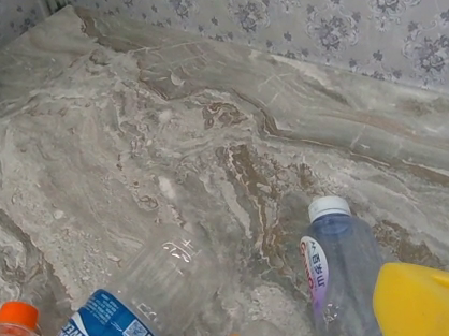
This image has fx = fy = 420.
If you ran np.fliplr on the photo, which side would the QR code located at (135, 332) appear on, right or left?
right
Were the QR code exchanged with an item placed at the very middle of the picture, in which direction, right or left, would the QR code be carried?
right
